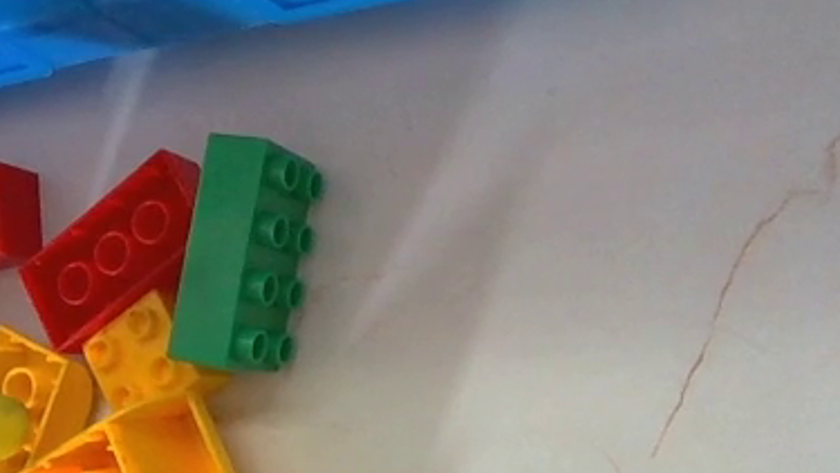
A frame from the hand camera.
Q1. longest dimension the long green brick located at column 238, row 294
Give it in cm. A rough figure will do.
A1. It comes to about 6 centimeters.

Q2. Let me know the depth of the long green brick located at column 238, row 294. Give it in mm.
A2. Maybe 235 millimeters.

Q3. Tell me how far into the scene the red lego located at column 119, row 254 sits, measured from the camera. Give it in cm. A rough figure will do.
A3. Estimated at 27 centimeters.

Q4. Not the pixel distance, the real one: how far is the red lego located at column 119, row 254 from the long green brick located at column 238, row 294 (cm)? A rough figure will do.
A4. My estimate is 5 centimeters.

